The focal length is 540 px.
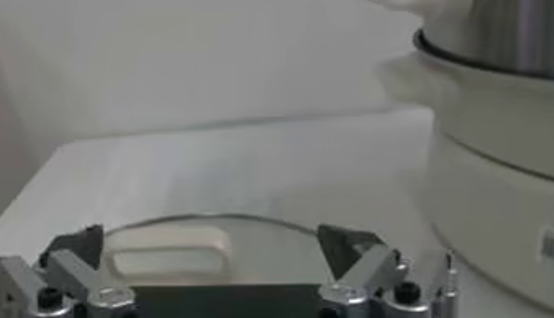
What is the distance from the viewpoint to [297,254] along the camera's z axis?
16.60 inches

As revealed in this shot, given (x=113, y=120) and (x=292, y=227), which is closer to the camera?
(x=292, y=227)

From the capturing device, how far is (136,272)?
1.112 feet

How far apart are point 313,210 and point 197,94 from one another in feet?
0.900

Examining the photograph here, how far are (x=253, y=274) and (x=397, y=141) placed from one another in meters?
0.281

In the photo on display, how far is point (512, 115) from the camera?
0.327 m

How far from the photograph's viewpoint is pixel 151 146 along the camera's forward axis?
2.161 feet

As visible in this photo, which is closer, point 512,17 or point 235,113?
point 512,17

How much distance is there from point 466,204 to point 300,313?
23.9cm

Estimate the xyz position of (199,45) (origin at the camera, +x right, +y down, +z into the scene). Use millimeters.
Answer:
(-99, -144, 667)

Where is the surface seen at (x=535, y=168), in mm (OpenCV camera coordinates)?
(141, 4, 330)

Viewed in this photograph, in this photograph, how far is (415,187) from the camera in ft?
1.693

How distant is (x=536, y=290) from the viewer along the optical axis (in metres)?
0.349

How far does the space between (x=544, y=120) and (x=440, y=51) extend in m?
0.081

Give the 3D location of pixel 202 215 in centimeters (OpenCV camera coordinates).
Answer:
(-6.8, 5.0, 48.3)

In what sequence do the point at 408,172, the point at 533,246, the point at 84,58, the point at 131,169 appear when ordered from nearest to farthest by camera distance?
the point at 533,246, the point at 408,172, the point at 131,169, the point at 84,58

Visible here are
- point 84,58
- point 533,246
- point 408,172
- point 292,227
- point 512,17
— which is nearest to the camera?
point 512,17

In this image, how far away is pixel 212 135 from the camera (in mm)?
681

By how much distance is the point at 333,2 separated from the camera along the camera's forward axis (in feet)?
2.171

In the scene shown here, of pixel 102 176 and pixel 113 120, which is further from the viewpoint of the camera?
pixel 113 120

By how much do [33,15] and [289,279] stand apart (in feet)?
1.566

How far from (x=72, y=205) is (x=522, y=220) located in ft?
1.280

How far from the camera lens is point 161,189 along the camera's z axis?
54.4cm
